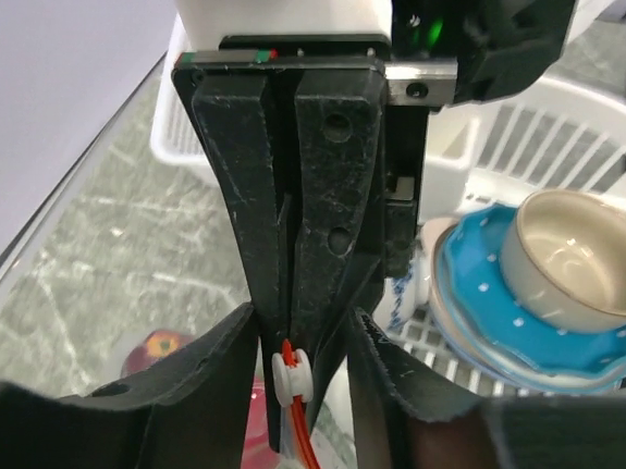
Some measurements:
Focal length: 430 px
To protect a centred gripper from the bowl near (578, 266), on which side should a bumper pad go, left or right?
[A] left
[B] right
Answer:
B
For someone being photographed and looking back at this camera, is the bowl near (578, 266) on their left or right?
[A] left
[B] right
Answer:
A
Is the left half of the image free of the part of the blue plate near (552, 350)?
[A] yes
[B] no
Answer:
A
